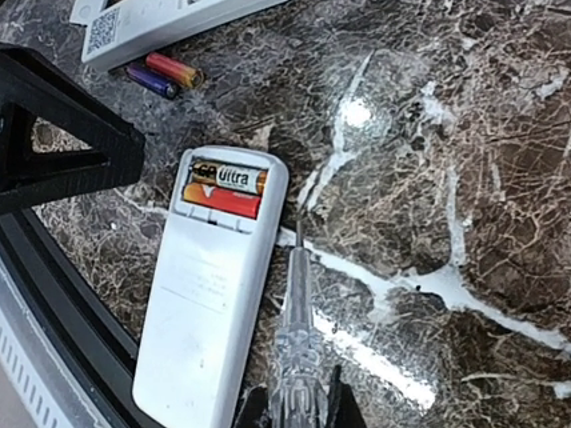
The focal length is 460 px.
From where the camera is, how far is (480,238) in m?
0.152

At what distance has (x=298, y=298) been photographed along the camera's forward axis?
0.404 ft

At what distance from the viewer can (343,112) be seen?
186 mm

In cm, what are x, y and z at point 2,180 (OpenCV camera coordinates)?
(-11.3, -1.1, 15.8)

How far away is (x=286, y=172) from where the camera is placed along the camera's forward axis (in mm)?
188

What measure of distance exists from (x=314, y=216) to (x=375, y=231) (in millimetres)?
27

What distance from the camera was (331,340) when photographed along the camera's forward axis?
176 millimetres

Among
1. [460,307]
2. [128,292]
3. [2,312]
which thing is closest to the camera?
[460,307]

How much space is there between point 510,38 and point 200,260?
0.155 m

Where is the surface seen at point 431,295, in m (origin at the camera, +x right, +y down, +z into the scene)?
(0.053, 0.030, 0.159)

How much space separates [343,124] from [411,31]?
0.049 m

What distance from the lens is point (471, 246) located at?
15.3cm

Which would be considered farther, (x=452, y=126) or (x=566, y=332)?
(x=452, y=126)

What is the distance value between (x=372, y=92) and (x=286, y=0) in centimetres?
7.2

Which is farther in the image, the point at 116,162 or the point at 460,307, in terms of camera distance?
the point at 116,162

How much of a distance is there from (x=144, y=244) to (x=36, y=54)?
112 mm

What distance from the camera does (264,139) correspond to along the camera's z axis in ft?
0.671

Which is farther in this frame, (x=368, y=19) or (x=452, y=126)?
(x=368, y=19)

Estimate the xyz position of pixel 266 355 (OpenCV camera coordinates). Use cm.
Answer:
(-0.8, 6.1, 19.0)

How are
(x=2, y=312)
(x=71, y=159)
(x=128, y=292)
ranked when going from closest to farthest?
(x=71, y=159) → (x=128, y=292) → (x=2, y=312)

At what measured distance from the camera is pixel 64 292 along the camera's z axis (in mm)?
269

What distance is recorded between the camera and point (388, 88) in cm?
17.6

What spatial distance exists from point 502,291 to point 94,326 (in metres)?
0.219
